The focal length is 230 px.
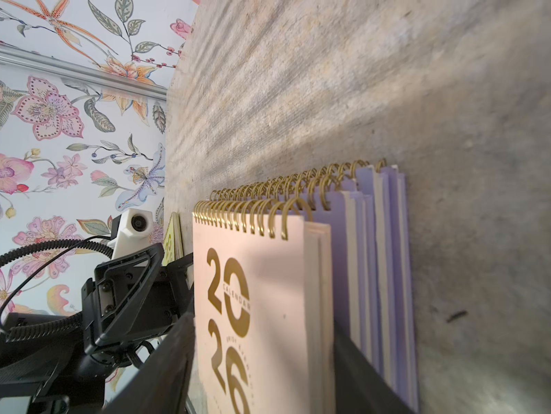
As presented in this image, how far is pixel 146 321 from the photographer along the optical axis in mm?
222

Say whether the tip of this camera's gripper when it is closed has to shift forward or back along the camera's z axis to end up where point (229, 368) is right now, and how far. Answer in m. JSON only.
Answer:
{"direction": "forward", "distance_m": 0.040}

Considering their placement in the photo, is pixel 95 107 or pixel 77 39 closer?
pixel 77 39

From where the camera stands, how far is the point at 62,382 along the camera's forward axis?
0.731ft

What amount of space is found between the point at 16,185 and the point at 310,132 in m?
0.79

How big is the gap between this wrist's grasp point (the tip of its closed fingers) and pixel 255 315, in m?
0.01

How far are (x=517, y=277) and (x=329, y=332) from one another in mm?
73

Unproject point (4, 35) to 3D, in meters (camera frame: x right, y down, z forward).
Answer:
(-0.665, -0.392, 0.501)

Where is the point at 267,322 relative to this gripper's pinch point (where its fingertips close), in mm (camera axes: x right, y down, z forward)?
(3, -1, 5)

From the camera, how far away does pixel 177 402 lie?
0.08 meters

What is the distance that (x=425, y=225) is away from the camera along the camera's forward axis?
11.7 cm

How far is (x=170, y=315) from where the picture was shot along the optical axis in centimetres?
24.7

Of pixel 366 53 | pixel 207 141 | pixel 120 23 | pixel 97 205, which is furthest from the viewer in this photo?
pixel 97 205

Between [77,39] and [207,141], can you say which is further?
[77,39]

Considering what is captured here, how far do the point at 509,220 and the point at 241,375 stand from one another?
13.6 centimetres

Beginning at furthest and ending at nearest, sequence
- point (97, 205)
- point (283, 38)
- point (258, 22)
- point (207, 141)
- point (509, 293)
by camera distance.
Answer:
1. point (97, 205)
2. point (207, 141)
3. point (258, 22)
4. point (283, 38)
5. point (509, 293)

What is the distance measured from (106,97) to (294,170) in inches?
30.80

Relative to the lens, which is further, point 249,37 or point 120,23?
point 120,23

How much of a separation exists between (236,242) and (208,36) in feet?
1.34

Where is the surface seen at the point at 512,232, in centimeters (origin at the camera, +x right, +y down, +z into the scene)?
(8.8, 0.9, 9.4)

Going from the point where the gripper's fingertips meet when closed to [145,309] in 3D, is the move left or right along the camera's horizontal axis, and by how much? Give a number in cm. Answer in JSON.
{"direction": "left", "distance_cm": 12.6}

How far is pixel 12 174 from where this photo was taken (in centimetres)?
54.2

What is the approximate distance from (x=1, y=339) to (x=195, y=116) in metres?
0.38

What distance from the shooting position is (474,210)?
0.10 m

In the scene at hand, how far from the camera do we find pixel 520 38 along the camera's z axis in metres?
0.09

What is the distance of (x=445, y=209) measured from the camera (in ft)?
0.36

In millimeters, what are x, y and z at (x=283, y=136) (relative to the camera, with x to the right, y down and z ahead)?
(6, -59, 207)
